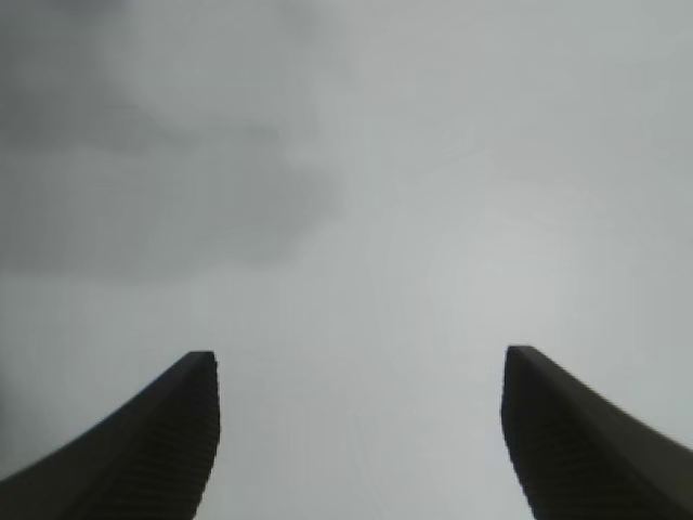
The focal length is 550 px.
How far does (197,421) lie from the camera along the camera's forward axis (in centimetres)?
10.6

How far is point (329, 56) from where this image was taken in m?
0.24

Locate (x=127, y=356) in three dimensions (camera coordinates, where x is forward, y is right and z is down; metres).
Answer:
(0.260, -0.104, 0.051)

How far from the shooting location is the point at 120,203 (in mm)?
248

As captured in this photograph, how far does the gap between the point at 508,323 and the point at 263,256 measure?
121 mm

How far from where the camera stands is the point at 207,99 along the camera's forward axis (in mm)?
243

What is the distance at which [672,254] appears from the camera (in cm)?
26.7

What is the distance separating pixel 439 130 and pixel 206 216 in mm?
112

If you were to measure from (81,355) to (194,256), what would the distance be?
7.1 cm

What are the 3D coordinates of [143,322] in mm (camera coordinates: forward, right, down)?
(258, -95, 34)

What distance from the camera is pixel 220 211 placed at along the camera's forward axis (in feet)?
0.82

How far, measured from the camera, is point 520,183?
257 mm

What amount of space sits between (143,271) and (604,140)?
0.22m

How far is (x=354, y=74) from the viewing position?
24.4 centimetres

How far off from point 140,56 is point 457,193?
0.495 ft

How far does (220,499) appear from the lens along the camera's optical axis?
276mm

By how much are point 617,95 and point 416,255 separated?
0.12 m

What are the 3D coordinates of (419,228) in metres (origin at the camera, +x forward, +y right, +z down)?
(0.258, 0.032, -0.009)
